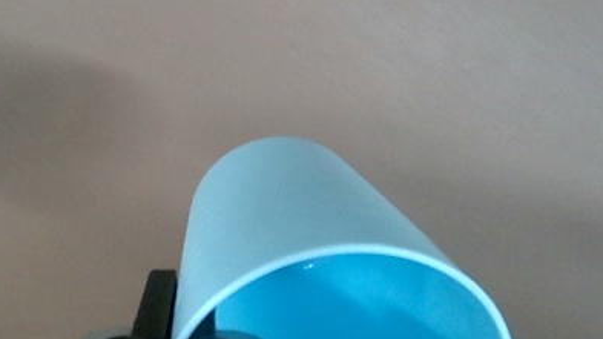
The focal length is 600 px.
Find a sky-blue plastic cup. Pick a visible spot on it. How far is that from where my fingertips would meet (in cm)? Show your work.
Where the fingertips would meet: pixel (180, 327), depth ≈ 16.4 cm
Sky-blue plastic cup: pixel (399, 327), depth ≈ 16.5 cm
Forward = object depth - fingertip depth = 16.5 - 16.4 = 0.1 cm
Right of the fingertips ≈ 6.1 cm
Down from the fingertips ≈ 0.0 cm
Straight-line distance = √(forward² + right² + down²) = √(0.1² + 6.1² + 0.0²) = 6.1 cm
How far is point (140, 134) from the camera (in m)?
0.345
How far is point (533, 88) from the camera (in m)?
0.370
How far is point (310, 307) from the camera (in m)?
0.198
